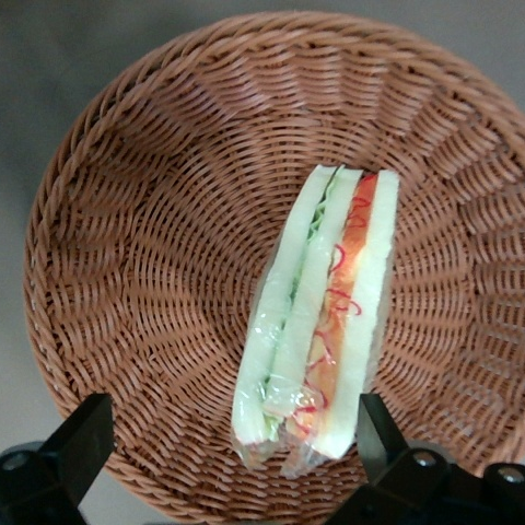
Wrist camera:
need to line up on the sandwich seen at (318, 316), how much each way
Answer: Shift it 2.9 cm to the right and 2.9 cm up.
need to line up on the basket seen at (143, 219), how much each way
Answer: Shift it 7.0 cm to the left and 6.5 cm up.
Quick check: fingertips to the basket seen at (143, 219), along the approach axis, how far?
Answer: I'd say 11.0 cm.
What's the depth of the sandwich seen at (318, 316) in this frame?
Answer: The camera is 17.8 cm from the sandwich seen at (318, 316).
